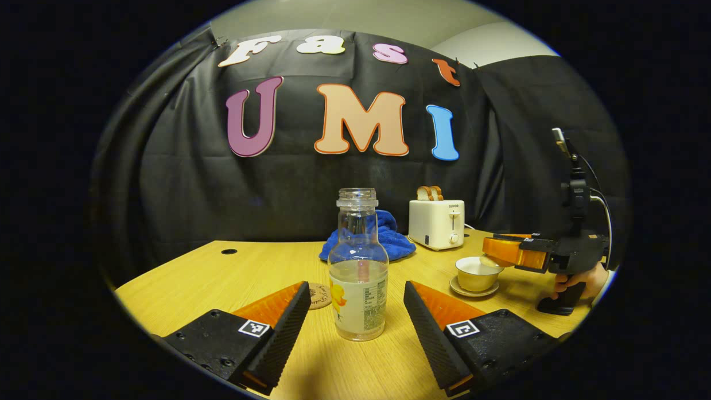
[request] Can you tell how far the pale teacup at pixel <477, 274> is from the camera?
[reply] 20 centimetres
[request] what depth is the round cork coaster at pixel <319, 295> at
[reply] 25 centimetres
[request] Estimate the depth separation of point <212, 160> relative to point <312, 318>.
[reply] 32 centimetres
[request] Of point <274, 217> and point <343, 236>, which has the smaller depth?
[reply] Point <343, 236>
